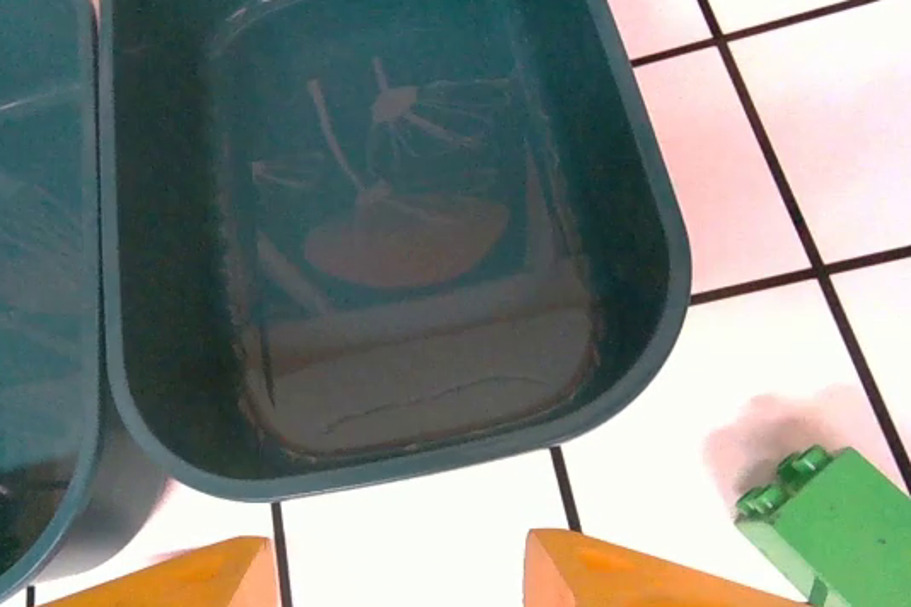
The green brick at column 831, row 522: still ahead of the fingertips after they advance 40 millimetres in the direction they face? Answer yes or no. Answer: yes
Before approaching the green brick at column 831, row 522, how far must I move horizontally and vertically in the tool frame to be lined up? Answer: 4.6 inches right, 2.1 inches down
